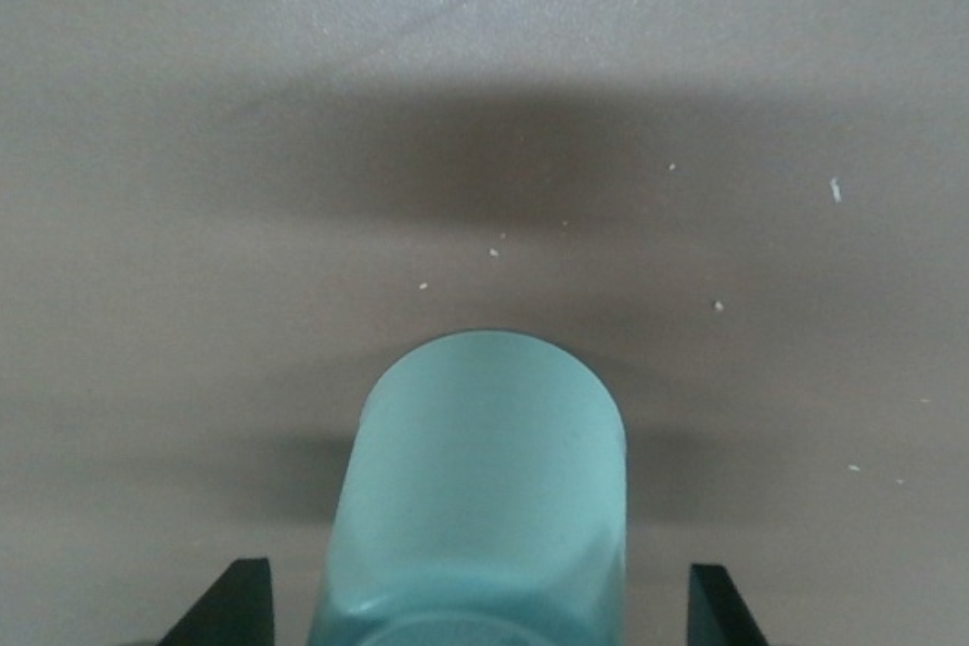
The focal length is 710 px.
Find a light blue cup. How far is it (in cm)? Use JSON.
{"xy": [466, 632], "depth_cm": 11.5}
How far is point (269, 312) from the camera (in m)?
0.184
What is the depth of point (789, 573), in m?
0.214
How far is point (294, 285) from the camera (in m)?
0.182
